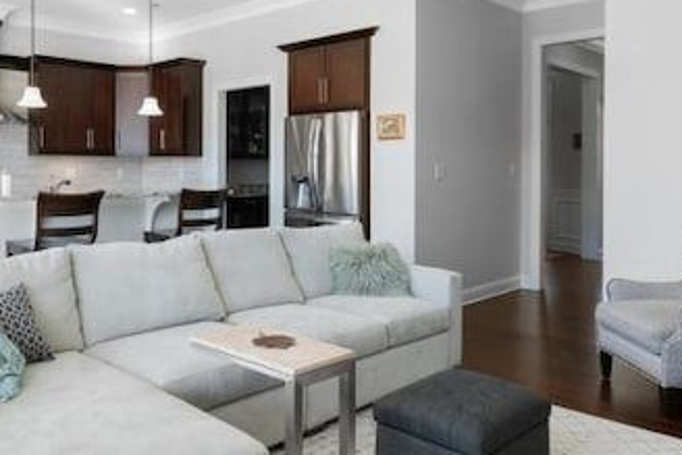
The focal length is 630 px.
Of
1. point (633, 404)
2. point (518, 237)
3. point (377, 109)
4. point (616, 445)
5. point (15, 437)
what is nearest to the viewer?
point (15, 437)

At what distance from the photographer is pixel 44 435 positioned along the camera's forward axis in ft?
5.76

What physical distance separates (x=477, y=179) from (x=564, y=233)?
411 cm

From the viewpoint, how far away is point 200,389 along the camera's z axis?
2515mm

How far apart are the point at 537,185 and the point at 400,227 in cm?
186

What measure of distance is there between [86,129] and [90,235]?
3.03 m

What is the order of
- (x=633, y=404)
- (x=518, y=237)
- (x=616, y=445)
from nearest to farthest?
(x=616, y=445)
(x=633, y=404)
(x=518, y=237)

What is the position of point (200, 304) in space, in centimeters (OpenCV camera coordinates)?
(-73, 39, 319)

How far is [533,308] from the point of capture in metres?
5.92

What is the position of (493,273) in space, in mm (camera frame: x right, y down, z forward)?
(1391, 412, 6356)

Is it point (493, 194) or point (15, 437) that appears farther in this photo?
point (493, 194)

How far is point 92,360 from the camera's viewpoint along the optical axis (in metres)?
2.52

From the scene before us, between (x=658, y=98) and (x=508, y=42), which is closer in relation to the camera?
(x=658, y=98)

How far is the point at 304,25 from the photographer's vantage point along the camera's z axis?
5.96 m

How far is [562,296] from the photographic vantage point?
6.55 metres

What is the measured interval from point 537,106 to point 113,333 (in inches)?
196

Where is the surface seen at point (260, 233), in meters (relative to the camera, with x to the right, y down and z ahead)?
(-0.50, 0.03, 3.82)

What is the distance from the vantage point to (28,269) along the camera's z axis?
2.62m

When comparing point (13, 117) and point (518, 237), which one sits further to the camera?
point (518, 237)

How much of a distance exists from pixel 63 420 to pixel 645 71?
415cm

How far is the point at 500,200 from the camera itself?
6.37 meters

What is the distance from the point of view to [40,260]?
2.68m

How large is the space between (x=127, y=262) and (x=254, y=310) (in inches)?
31.1
